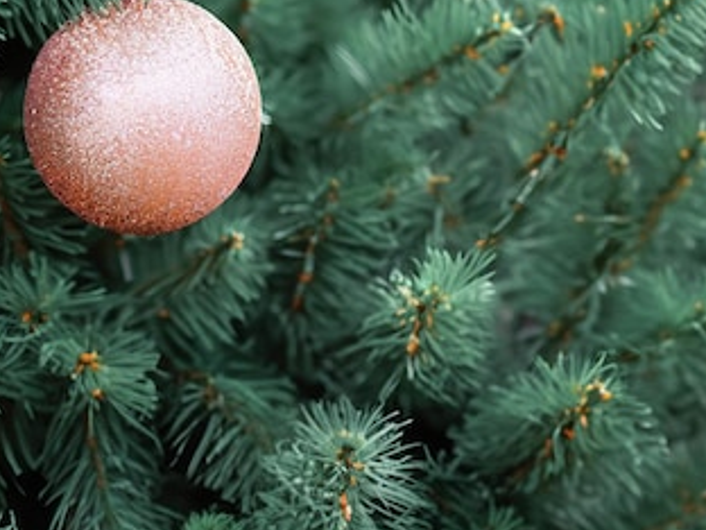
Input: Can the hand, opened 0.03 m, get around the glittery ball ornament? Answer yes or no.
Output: no
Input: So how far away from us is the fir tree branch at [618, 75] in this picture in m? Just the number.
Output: 0.586
